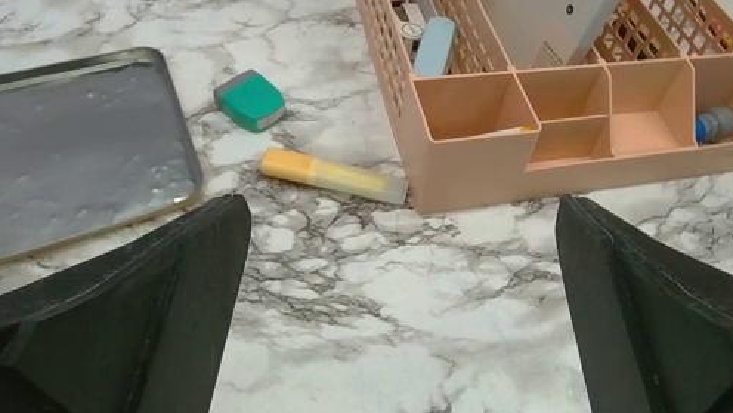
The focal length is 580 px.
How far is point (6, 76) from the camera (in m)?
0.496
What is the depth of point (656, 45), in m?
0.569
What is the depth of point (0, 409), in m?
0.063
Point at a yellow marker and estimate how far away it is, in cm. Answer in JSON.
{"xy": [280, 163], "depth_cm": 45.5}
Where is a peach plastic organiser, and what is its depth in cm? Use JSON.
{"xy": [608, 122], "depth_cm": 47.2}
